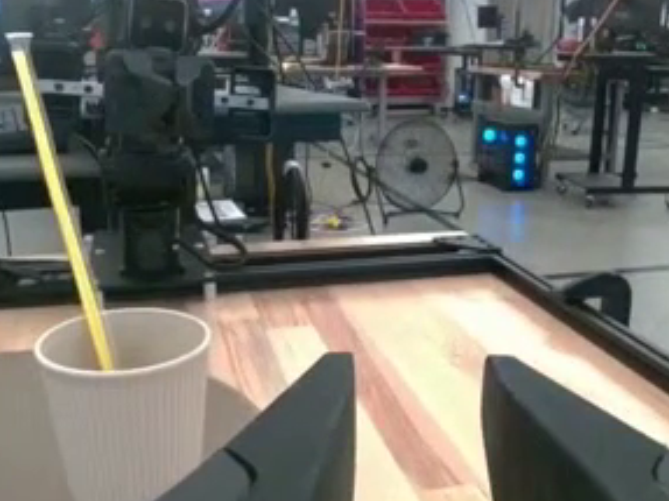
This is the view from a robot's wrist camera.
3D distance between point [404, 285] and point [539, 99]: 460 cm
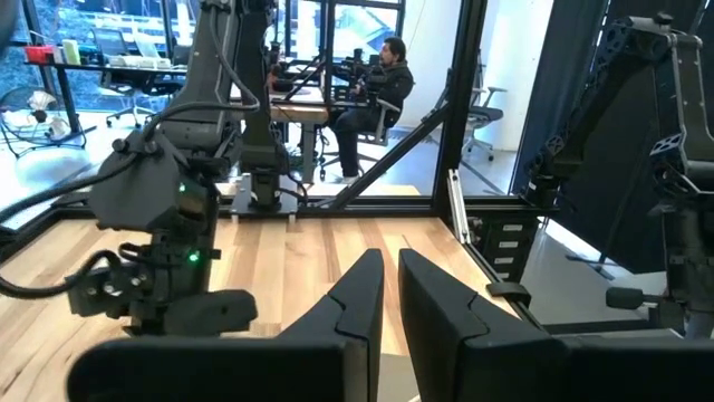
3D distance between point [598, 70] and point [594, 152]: 192 cm
